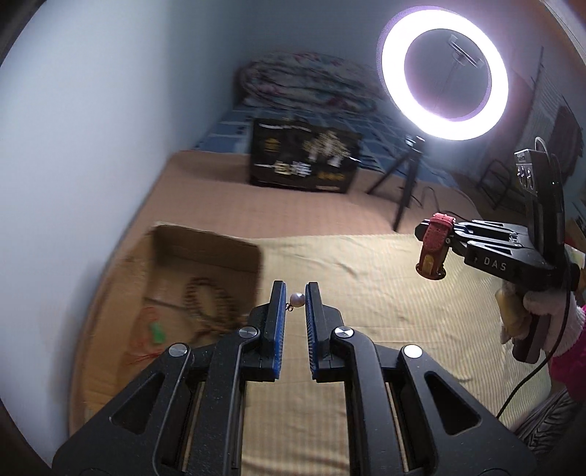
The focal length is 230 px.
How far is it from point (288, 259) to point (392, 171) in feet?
1.037

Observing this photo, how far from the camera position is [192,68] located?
18.48 inches

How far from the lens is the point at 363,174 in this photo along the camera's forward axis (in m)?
0.602

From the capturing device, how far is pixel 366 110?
40.71 inches

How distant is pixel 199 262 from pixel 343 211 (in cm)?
30.4

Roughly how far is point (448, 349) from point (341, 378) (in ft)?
1.076

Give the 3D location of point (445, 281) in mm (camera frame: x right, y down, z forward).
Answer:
(294, 97, 359)

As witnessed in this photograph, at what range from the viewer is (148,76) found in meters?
0.299

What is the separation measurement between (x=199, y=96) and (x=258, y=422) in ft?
2.607

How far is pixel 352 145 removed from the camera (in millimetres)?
439

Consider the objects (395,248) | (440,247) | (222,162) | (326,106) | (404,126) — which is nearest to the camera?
(440,247)

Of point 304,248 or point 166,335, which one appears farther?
point 304,248

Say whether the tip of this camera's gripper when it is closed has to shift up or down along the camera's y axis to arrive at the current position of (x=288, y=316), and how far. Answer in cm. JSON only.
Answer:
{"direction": "down", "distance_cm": 7.8}

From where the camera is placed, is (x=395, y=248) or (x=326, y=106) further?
(x=326, y=106)

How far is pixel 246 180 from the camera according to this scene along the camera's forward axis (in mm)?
490

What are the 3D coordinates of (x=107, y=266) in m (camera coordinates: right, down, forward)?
(-0.319, 0.061, 0.286)

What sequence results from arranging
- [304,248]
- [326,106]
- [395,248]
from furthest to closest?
[326,106], [395,248], [304,248]

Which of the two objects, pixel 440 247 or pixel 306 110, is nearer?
pixel 440 247

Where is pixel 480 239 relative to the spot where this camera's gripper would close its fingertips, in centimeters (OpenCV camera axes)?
(17.7, -2.7, 2.9)

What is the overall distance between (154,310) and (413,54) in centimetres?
56.5

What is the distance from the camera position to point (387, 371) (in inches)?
2.50

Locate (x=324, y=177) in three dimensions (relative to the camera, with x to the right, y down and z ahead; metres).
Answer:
(0.066, -0.116, 0.472)

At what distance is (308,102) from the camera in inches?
39.20

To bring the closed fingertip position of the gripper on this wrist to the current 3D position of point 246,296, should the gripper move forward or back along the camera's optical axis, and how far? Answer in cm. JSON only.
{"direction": "forward", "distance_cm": 15.4}

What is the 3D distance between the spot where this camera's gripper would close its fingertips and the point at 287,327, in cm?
16.8

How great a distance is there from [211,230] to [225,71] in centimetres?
76.7

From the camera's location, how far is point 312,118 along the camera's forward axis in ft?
3.138
